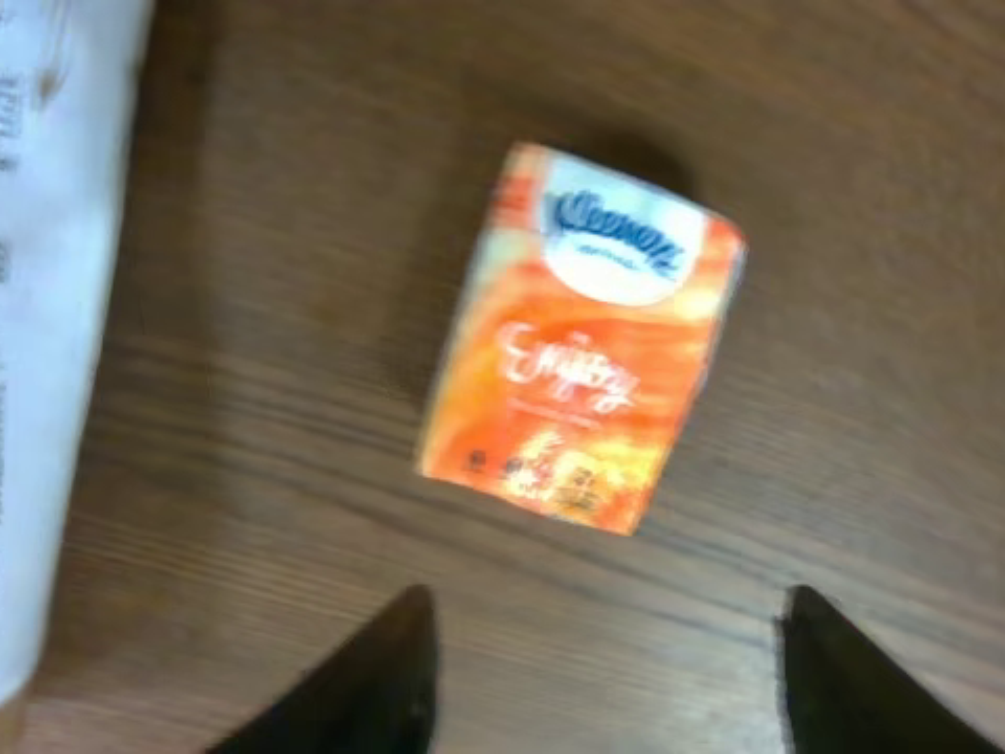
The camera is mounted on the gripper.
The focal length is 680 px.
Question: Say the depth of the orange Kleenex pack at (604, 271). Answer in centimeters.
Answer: 14.2 cm

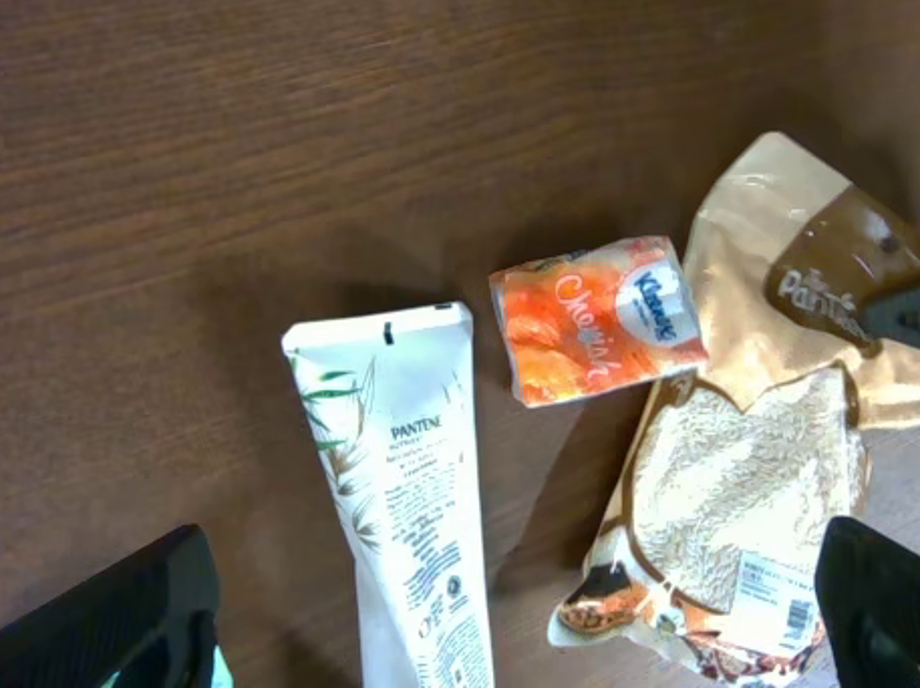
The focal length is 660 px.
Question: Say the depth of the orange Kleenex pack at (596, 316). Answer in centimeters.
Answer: 24.7 cm

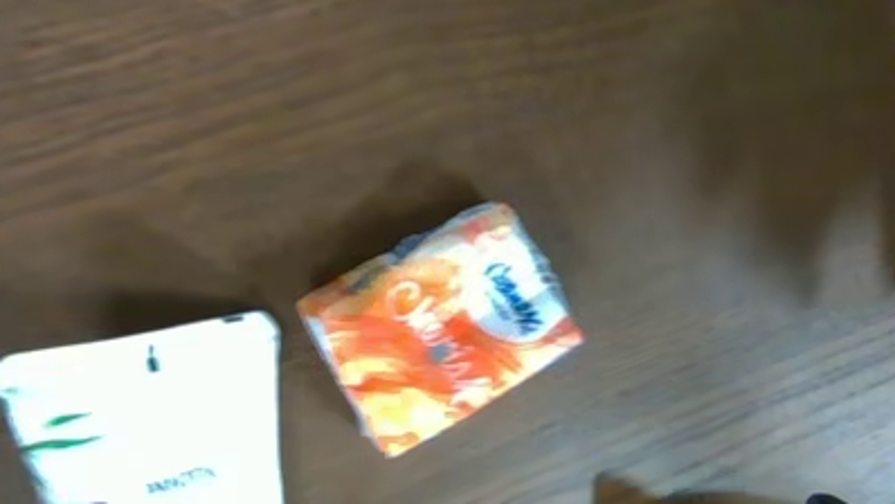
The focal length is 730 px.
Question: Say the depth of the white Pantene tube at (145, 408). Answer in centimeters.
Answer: 19.4 cm

